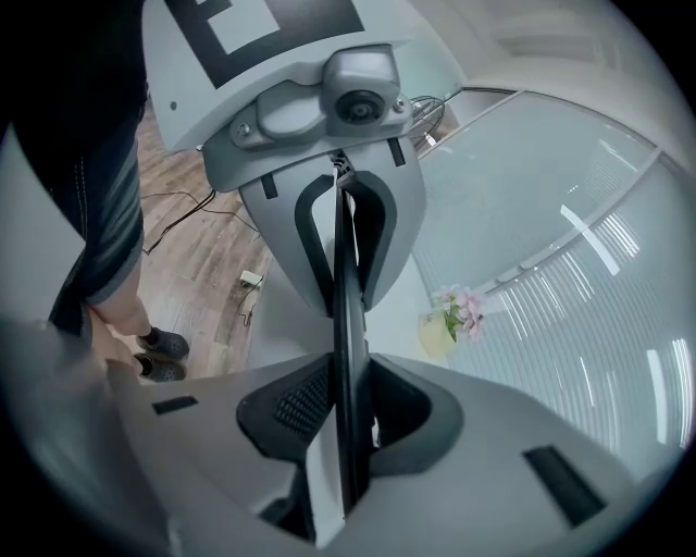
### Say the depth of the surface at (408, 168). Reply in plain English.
9.3 cm from the camera.

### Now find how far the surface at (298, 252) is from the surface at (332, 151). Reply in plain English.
About 6.6 cm apart.

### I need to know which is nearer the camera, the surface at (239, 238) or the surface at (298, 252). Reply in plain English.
The surface at (298, 252), it seems.

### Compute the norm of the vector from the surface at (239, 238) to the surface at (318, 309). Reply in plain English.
It comes to 108.9 cm.

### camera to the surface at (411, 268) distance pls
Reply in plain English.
About 65.4 cm.

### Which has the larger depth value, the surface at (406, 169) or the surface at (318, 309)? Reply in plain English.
The surface at (318, 309), by depth.

